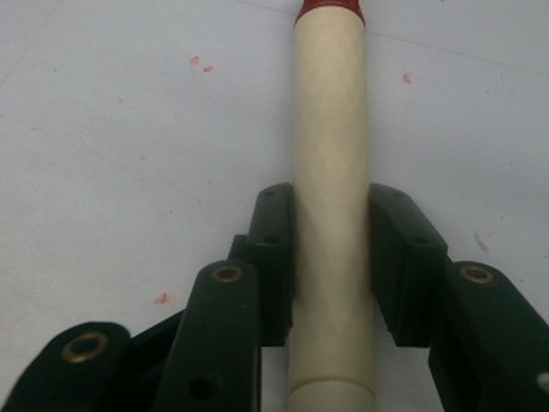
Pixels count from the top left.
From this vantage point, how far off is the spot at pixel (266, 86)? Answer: From where the picture was taken, the spot at pixel (266, 86) is about 132 mm away.
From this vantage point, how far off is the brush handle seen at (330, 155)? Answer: From where the picture was taken, the brush handle seen at (330, 155) is about 93 mm away.
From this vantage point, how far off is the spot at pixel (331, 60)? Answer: From where the picture was taken, the spot at pixel (331, 60) is about 102 mm away.
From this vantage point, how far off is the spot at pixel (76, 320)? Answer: From where the picture was taken, the spot at pixel (76, 320) is about 107 mm away.
